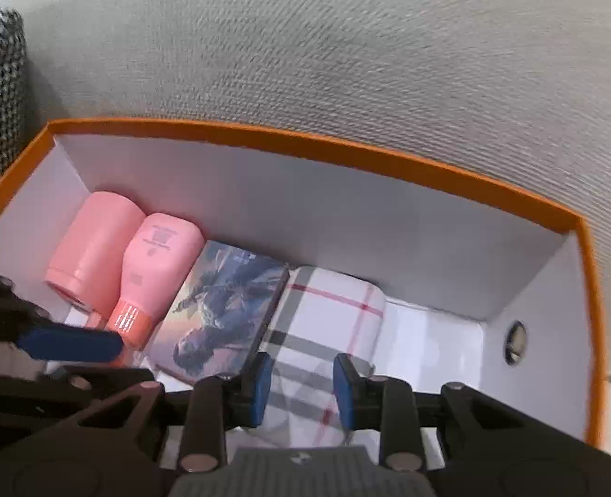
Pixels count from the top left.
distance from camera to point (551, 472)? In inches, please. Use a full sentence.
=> Point (551, 472) has a depth from the camera of 1.6 inches.
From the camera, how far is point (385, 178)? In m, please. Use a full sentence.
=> In camera coordinates, point (385, 178) has a depth of 0.164 metres.
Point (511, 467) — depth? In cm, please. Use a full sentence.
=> Seen from the camera, point (511, 467) lies at a depth of 4.5 centimetres.
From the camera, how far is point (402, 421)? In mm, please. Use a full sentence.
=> The distance from the camera to point (402, 421) is 71 millimetres.
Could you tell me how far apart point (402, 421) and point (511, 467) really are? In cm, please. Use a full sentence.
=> Measured in 3D, the distance from point (402, 421) to point (511, 467) is 2.9 centimetres.
